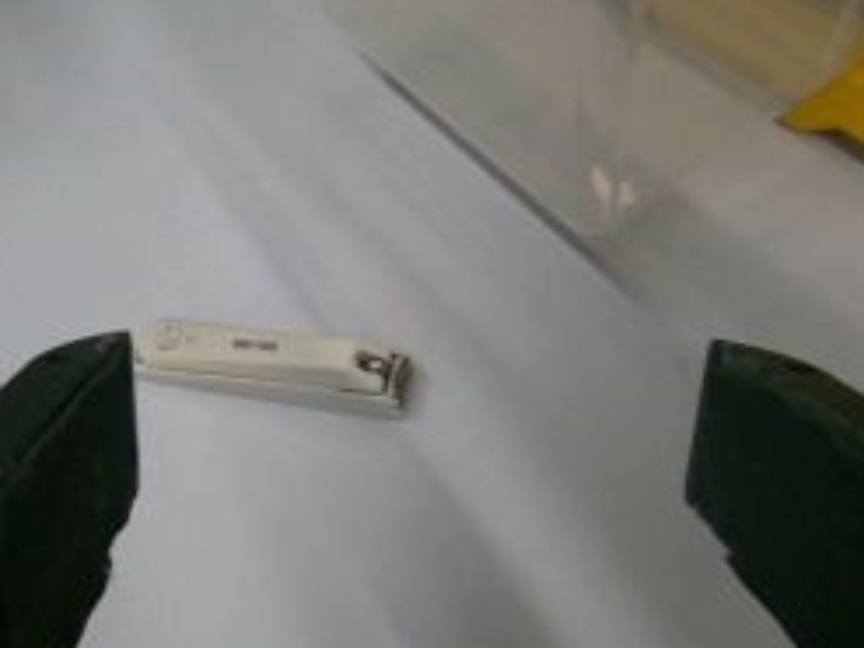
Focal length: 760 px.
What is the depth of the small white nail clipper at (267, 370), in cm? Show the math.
Real span ~ 1.5 cm
Edges: (263, 396), (274, 333)
Apparent span = sqrt((274 - 263)**2 + (396 - 333)**2) = 64 px
Depth = focal length * real span / apparent span = 760 * 1.5 / 64 = 17.8 cm
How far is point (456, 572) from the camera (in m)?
0.153
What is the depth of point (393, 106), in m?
0.229
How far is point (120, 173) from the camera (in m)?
0.235
